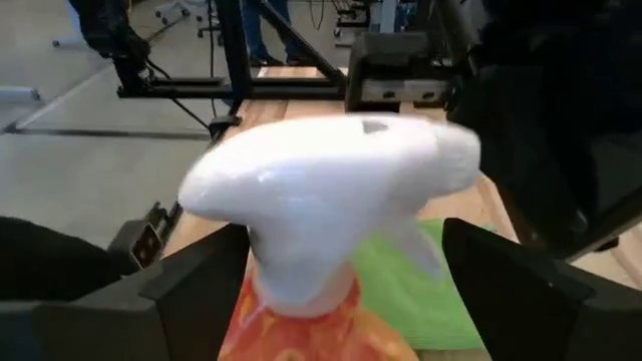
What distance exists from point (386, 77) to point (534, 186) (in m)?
0.08

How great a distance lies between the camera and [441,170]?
0.08 metres

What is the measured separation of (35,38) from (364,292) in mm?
4280

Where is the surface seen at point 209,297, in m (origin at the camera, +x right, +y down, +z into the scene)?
(-0.026, 0.027, 0.075)

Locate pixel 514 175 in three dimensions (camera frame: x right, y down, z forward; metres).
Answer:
(0.086, -0.002, 0.145)

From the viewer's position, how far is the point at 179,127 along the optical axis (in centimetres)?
202.9

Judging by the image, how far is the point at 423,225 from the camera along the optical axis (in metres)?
0.40

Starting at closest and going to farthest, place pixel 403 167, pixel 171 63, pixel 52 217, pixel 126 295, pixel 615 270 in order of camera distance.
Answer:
pixel 126 295, pixel 403 167, pixel 615 270, pixel 52 217, pixel 171 63

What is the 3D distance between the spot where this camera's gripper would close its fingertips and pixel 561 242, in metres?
0.09

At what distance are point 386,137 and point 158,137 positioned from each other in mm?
2128

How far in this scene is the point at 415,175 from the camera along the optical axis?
0.265 feet

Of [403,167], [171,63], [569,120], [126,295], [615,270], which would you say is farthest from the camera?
[171,63]

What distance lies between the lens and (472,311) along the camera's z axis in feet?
0.30

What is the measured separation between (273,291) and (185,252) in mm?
41

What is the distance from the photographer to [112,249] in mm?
327

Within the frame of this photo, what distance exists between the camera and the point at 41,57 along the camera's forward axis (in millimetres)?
2930

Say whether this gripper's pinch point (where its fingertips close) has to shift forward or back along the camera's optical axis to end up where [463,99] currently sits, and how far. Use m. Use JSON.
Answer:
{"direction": "forward", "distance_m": 0.043}

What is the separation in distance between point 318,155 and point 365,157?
0.037 ft

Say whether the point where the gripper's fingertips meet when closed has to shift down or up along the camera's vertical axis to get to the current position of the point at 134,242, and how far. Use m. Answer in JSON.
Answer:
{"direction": "down", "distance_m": 0.045}

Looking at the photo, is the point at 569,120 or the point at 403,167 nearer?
the point at 403,167

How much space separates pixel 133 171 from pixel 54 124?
34.06 inches

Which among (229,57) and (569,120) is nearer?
(569,120)

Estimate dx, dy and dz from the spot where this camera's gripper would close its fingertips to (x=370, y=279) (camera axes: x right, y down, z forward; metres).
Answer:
(0.042, 0.086, 0.237)

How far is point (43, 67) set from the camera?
2757 millimetres

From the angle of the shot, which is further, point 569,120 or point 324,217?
point 569,120

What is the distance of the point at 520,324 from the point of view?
73mm

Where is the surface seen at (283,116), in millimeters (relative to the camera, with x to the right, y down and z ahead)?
(-74, -125, 638)
